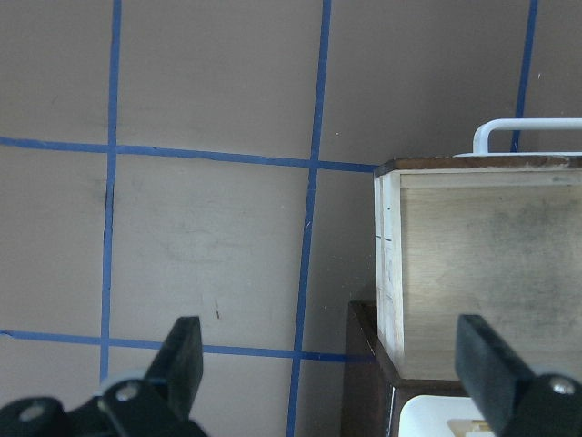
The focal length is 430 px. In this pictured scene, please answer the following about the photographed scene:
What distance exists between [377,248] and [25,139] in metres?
0.423

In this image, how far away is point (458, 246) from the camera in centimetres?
39.7

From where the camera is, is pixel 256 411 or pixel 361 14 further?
pixel 256 411

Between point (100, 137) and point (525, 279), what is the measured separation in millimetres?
480

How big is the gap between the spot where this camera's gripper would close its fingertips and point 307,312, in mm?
372

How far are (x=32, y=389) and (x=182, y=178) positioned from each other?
324 mm

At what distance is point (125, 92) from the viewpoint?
0.492m

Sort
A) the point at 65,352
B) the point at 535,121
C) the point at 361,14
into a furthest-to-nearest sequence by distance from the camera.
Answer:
the point at 65,352, the point at 361,14, the point at 535,121

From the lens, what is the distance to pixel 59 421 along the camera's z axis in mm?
95

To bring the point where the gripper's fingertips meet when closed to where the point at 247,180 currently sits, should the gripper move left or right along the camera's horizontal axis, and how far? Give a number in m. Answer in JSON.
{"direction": "left", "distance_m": 0.072}

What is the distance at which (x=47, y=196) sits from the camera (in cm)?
50.2

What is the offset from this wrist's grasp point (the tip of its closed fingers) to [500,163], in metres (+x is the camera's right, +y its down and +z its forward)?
(0.146, -0.081, 0.171)

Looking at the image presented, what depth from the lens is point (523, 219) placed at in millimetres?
399

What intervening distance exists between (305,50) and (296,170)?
5.46 inches

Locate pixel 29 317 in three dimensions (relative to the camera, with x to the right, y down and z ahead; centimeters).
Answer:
(-32.8, 12.2, 51.6)

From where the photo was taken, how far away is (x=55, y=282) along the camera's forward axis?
1.682 feet

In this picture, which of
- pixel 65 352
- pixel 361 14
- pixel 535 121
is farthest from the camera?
pixel 65 352

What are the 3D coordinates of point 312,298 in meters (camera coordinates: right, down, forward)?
(0.017, 0.099, 0.521)

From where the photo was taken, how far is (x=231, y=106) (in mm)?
496

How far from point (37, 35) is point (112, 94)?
0.105 metres

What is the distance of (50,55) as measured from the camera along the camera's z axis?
1.594ft

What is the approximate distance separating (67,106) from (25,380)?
13.35 inches

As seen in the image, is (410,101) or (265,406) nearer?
(410,101)

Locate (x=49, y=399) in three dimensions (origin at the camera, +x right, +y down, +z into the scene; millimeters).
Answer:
(-57, 42, 98)

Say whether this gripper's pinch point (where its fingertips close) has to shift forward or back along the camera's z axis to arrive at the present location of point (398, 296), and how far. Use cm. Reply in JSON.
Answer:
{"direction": "forward", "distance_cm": 19.2}

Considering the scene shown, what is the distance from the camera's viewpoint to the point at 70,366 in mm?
524
